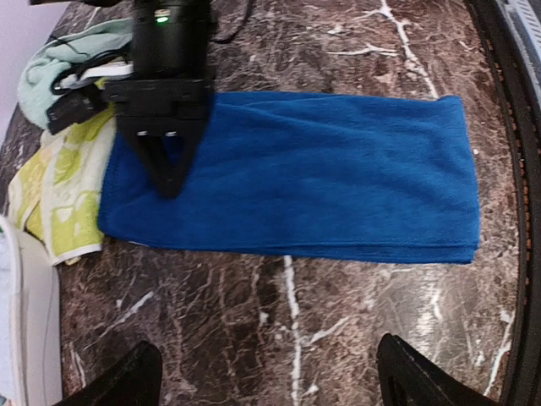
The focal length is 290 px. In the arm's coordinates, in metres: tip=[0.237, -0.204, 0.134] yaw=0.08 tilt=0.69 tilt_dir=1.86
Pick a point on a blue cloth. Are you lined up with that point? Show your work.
Blue cloth: pixel (299, 173)
Spot straight below the gripper: (297, 315)
Error right in the image ≈ 0.007 m
Error up in the image ≈ 0.109 m
Image right, in the arm's axes = (cos(yaw), sin(yaw)) = (cos(0.08), sin(0.08)) = (0.997, 0.080)
Image up, in the arm's axes = (-sin(yaw), cos(yaw)) = (-0.080, 0.997)
Move = error right × image right + error up × image up = 0.007 × (0.997, 0.080) + 0.109 × (-0.080, 0.997) = (-0.002, 0.109) m
Goal = tip + move = (0.237, -0.204) + (-0.002, 0.109) = (0.235, -0.095) m
Distance to move = √((-0.002)² + 0.109²) = 0.109 m
Lined up (within 0.02 m)? 0.109 ≥ 0.02, so no
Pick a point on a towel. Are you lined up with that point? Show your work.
Towel: pixel (57, 57)
Spot straight below the gripper: (297, 315)
Error right in the image ≈ -0.274 m
Error up in the image ≈ 0.281 m
Image right, in the arm's axes = (cos(yaw), sin(yaw)) = (cos(0.08), sin(0.08)) = (0.997, 0.080)
Image up, in the arm's axes = (-sin(yaw), cos(yaw)) = (-0.080, 0.997)
Move = error right × image right + error up × image up = -0.274 × (0.997, 0.080) + 0.281 × (-0.080, 0.997) = (-0.296, 0.258) m
Goal = tip + move = (0.237, -0.204) + (-0.296, 0.258) = (-0.059, 0.054) m
Distance to move = √((-0.296)² + 0.258²) = 0.393 m
Lined up (within 0.02 m)? 0.393 ≥ 0.02, so no
